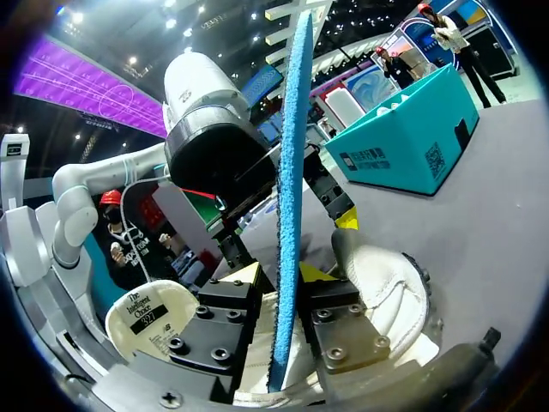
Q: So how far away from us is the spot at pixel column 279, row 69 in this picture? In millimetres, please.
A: 6582 mm
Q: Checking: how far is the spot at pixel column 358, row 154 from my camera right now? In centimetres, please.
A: 36.3 cm
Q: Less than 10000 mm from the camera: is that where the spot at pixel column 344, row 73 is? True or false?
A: true
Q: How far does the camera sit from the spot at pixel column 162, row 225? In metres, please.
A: 4.534 m
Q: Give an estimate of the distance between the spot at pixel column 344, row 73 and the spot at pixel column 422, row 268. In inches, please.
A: 364.9 in
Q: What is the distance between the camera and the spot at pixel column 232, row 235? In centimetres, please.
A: 17.6 cm
